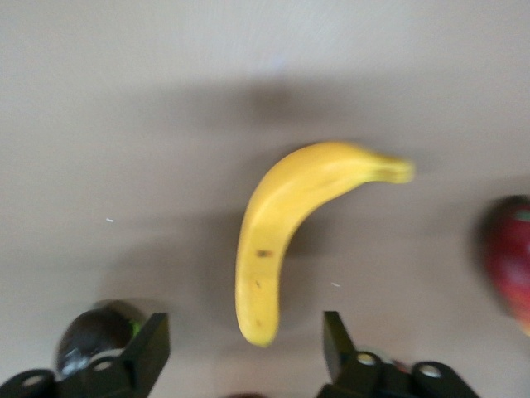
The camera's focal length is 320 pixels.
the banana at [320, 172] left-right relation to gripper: Right.
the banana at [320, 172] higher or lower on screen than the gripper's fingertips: Higher.
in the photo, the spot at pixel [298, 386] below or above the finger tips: Below.
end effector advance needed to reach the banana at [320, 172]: 4.8cm.
